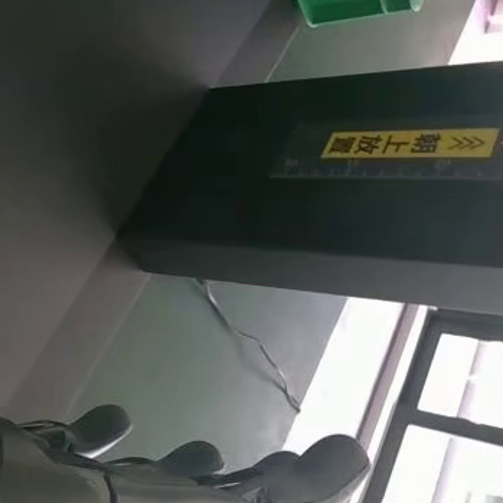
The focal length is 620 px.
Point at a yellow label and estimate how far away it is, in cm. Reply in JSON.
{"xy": [466, 143], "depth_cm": 29.5}
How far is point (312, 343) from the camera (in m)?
0.68
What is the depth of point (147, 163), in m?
0.39
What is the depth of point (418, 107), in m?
0.32
